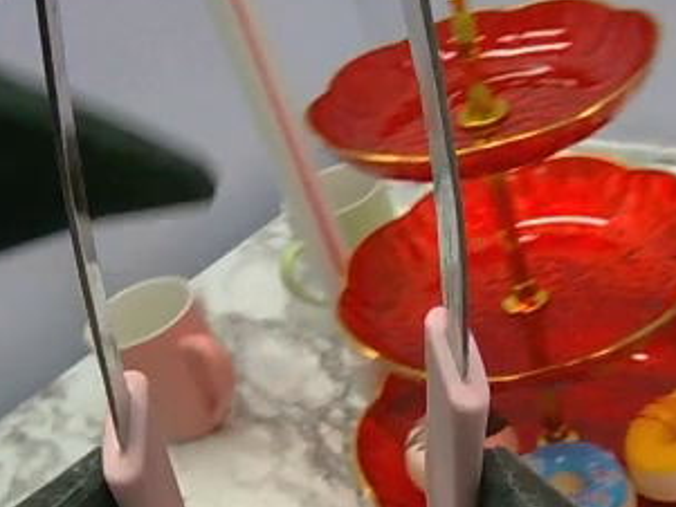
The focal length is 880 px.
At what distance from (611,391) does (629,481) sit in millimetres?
87

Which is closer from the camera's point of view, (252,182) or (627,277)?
(627,277)

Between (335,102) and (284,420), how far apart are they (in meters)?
0.29

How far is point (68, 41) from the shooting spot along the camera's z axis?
0.79 metres

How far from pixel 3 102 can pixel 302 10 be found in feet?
2.67

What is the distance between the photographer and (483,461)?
127 millimetres

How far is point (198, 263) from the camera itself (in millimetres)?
919

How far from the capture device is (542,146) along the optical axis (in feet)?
1.10

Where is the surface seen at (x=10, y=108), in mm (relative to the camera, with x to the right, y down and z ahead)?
(-63, -27, 173)

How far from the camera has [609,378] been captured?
1.798 ft

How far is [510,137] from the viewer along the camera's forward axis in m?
0.34

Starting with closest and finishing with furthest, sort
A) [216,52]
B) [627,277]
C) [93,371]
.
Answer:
[627,277] → [93,371] → [216,52]

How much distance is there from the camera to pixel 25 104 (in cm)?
17.4

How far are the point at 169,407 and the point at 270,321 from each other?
6.00 inches

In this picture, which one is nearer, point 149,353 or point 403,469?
point 403,469

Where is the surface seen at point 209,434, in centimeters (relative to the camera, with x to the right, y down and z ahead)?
(-9.5, 13.5, 64.8)

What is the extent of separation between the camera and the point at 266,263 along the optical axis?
84.1 centimetres

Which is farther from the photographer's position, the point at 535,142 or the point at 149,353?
the point at 149,353

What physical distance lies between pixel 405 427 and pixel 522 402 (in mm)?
78

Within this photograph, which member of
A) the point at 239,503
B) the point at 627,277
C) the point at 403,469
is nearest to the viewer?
the point at 627,277

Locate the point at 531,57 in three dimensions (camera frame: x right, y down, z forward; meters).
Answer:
(0.091, -0.091, 0.424)

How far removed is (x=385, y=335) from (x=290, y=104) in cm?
14.2

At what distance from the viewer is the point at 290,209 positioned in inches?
21.02
